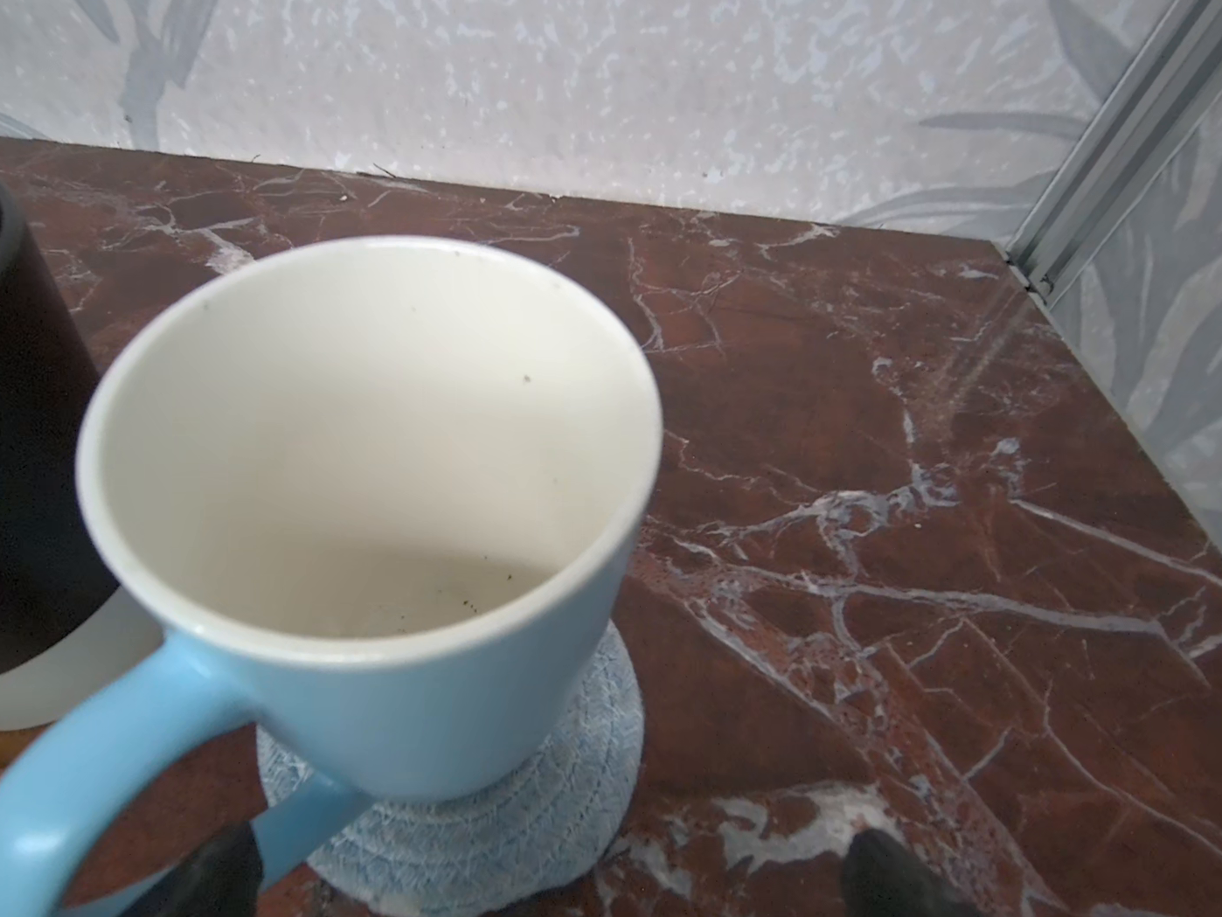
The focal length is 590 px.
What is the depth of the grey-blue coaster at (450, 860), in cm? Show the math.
Physical size ≈ 8.1 cm
Edge pixels: (382, 914), (642, 715)
Size in pixels = √((642 - 382)² + (914 - 715)²) = 327 px
Depth = focal length · physical size / size in pixels = 590 · 8.1 / 327 = 14.6 cm
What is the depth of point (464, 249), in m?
0.113
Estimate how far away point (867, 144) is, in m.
0.376
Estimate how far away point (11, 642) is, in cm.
12.9
